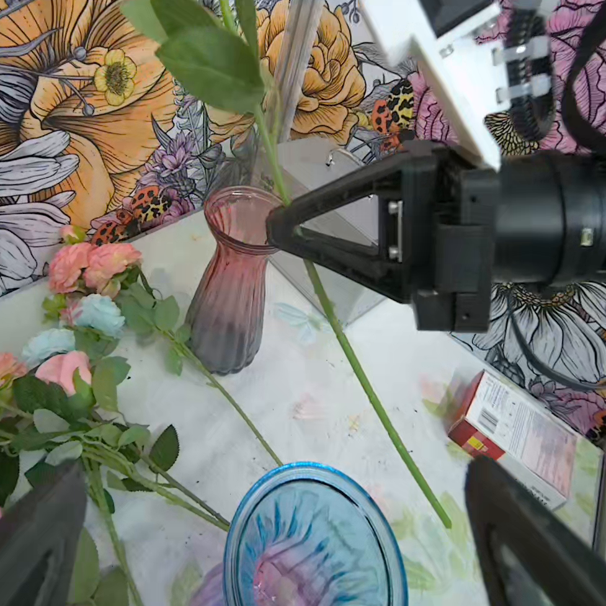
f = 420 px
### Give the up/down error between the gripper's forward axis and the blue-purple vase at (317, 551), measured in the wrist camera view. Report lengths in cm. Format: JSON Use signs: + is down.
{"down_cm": 19.5}

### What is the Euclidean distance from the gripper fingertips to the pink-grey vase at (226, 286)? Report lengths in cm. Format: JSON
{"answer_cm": 37.0}

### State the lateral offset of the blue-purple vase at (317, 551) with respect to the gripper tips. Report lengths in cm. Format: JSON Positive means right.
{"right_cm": 2.3}

